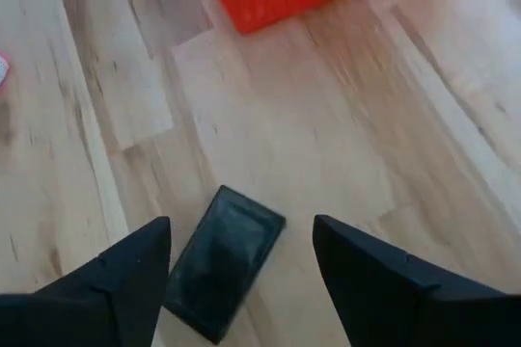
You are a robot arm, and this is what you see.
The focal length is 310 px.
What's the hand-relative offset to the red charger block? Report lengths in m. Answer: 0.010 m right, 0.078 m up and 0.098 m forward, gripper frame.
